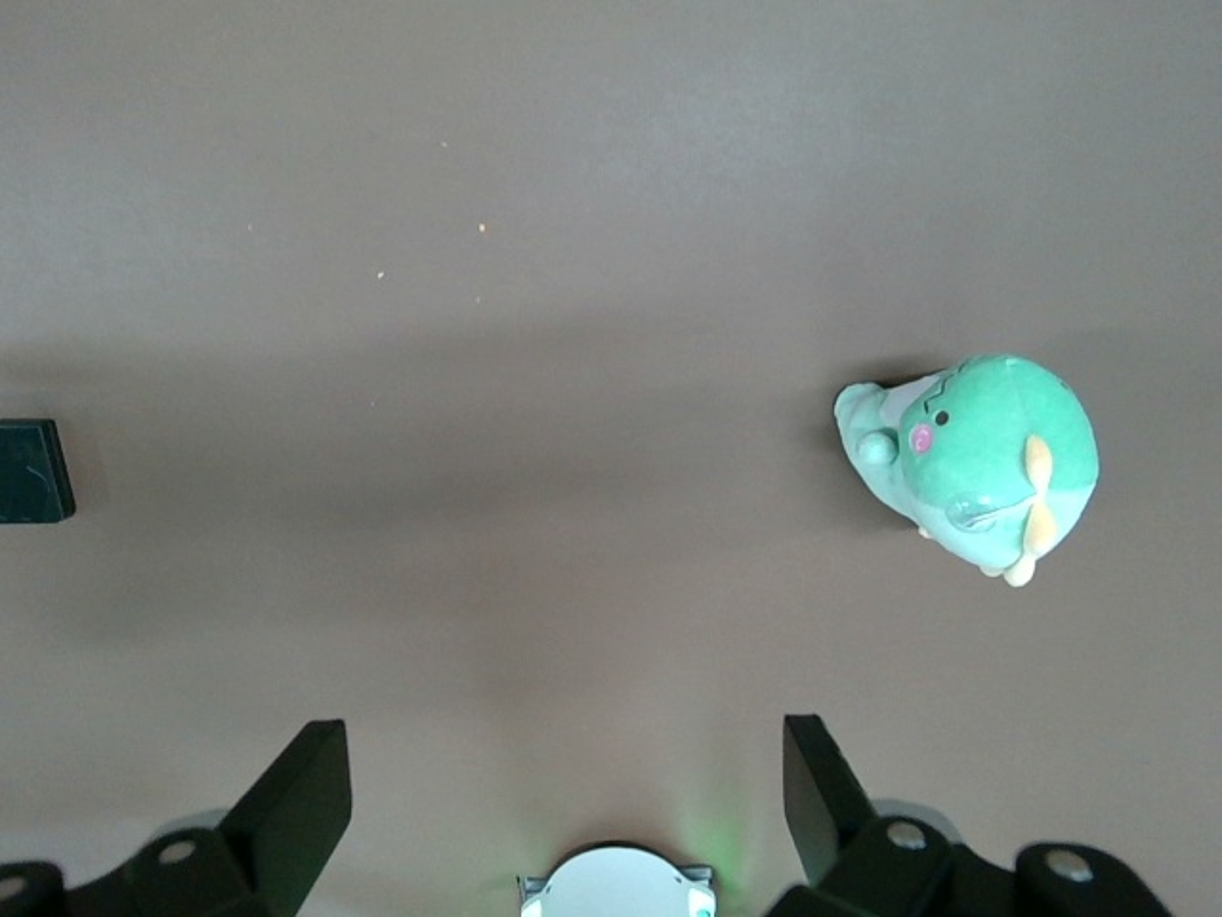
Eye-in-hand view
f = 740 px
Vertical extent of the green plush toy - 18.0 centimetres
